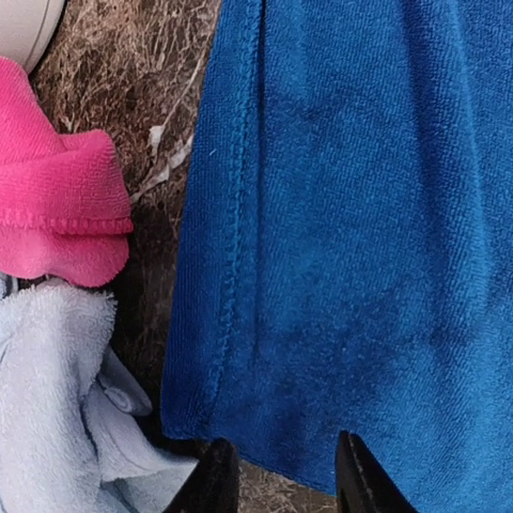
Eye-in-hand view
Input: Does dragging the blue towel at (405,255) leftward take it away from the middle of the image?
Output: no
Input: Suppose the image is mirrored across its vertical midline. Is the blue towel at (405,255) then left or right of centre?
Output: left
